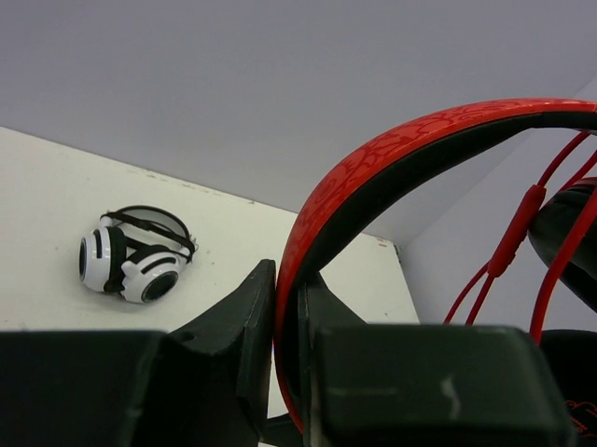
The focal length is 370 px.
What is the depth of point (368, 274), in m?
0.921
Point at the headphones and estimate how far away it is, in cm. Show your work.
Position in the image: (145, 275)
Edges: (85, 237), (183, 267)
Size in pixels = sqrt((183 - 85)**2 + (267 - 237)**2) = 102 px
Physical size ~ 15.0 cm
Distance = focal length * physical size / size in pixels = 370 * 15.0 / 102 = 54.4 cm
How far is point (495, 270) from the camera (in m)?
0.162
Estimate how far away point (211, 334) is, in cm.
7.6
